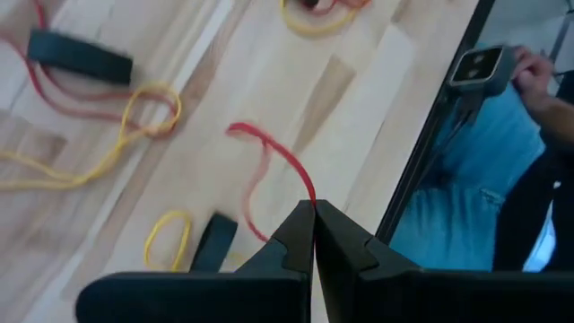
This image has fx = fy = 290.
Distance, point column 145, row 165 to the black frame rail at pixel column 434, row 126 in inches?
11.3 in
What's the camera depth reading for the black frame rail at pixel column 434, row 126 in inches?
12.5 in
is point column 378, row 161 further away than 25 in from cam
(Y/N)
N
